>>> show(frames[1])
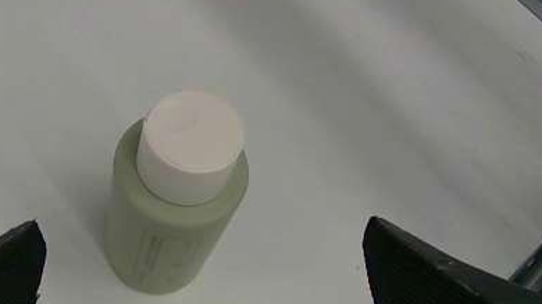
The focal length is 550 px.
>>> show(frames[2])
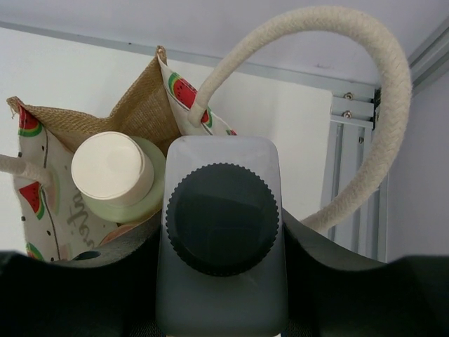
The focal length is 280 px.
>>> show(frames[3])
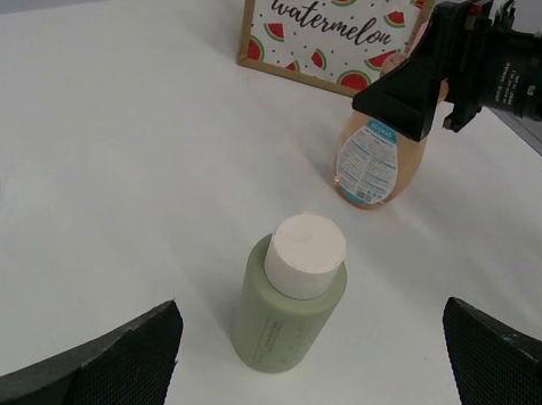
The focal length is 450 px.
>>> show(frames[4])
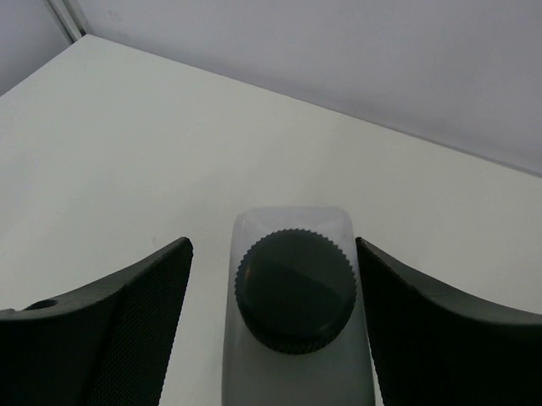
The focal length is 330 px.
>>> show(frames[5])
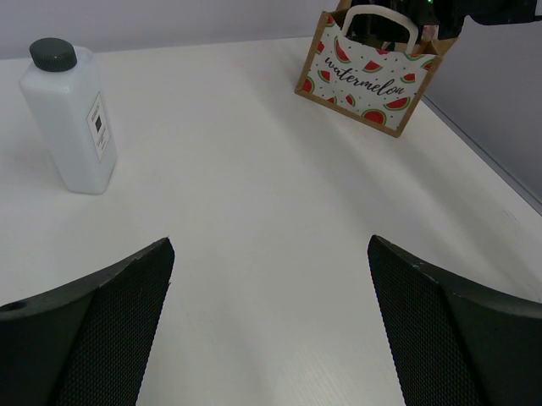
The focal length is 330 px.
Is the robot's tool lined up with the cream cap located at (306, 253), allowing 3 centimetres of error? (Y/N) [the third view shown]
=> N
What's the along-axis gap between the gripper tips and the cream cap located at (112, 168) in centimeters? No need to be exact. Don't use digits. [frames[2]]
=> Three centimetres
